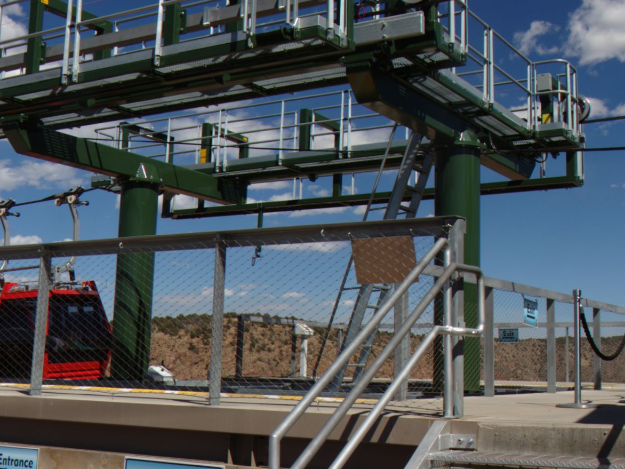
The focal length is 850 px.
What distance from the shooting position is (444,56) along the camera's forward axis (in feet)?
32.1

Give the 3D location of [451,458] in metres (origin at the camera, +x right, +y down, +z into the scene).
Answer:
(0.90, 1.45, 5.51)

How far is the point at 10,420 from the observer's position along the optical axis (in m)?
8.28

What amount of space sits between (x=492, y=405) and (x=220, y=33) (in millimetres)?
5427

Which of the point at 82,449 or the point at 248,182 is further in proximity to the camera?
the point at 248,182

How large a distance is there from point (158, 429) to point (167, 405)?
1.07 ft

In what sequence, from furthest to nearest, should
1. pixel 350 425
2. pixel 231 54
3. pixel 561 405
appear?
pixel 231 54, pixel 561 405, pixel 350 425

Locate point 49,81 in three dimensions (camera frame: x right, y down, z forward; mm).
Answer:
(-3543, -2071, 11700)

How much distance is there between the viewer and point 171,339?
3210 cm

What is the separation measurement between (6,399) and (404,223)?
425 cm

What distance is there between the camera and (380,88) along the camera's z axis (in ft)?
32.2

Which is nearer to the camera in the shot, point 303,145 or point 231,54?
point 231,54

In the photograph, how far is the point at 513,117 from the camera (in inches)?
478

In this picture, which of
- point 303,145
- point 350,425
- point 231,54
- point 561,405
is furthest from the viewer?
point 303,145

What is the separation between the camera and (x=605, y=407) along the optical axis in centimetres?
793

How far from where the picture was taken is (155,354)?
31.6 m

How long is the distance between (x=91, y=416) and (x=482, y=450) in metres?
3.49

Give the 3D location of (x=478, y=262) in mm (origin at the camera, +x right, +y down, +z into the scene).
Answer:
(2225, 378, 11247)

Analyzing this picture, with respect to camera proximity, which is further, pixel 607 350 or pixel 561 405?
pixel 607 350

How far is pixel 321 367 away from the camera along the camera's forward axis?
15087 mm

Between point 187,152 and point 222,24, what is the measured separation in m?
5.62

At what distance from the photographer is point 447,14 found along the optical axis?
10.0m

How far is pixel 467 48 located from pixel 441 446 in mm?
6068
